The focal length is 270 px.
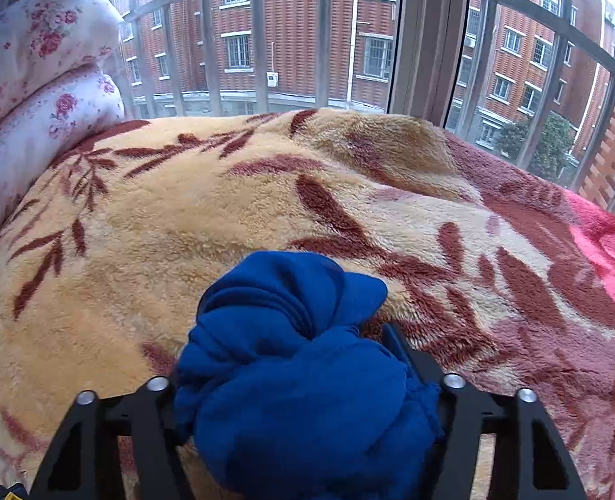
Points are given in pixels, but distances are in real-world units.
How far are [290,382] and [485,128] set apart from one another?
0.405 meters

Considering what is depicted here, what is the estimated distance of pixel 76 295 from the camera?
13.2 centimetres

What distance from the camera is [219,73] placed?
0.399 m

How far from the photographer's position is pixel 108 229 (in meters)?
0.171

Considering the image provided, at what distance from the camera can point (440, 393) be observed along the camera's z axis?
7.0cm

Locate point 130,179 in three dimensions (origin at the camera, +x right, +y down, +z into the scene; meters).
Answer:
(-0.167, -0.068, 0.210)

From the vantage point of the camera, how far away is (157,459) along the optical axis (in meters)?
0.044

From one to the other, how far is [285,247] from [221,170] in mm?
97

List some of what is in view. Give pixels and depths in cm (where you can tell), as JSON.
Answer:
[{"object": "barred window", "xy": [349, 31]}, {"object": "wadded dark blue cloth", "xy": [296, 388], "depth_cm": 5.9}]

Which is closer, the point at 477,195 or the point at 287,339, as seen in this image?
the point at 287,339

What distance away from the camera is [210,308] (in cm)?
7.7

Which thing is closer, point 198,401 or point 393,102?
point 198,401

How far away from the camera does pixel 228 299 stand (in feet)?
0.247

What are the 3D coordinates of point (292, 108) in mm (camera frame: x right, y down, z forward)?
(-25, -235, 405)

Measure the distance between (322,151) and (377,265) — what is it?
0.396ft

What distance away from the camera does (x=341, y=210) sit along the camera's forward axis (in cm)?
17.5

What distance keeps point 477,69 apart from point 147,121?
461mm

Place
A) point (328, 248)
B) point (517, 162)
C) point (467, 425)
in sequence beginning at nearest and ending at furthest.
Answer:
point (467, 425), point (328, 248), point (517, 162)
